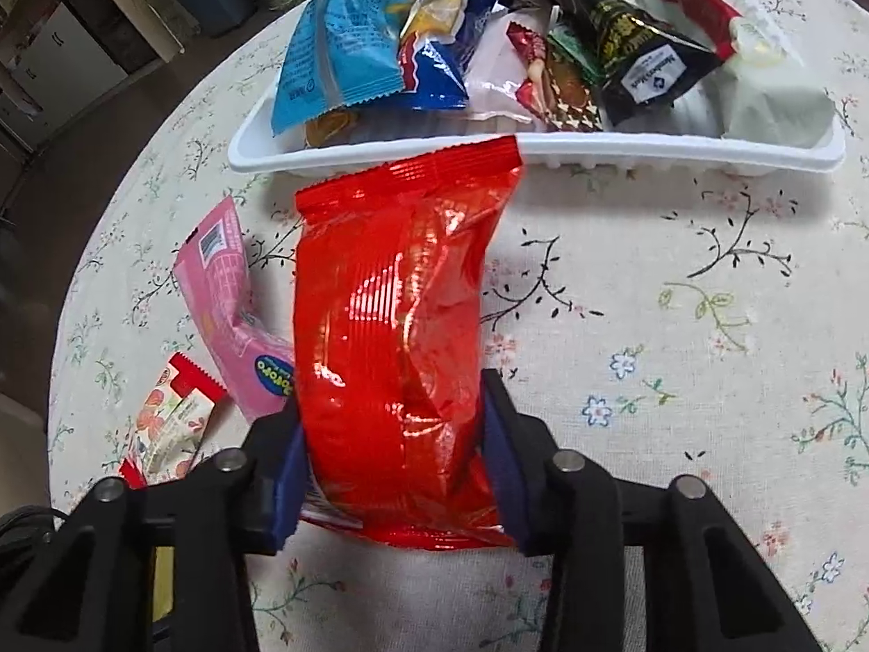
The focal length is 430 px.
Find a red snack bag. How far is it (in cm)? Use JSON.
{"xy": [396, 333], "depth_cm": 9.1}
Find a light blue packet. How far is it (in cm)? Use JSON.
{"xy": [337, 48], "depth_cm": 16.9}
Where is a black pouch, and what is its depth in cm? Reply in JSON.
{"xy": [612, 27], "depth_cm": 13.3}
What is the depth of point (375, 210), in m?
0.112
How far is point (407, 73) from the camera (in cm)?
18.1
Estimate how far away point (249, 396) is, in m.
0.137
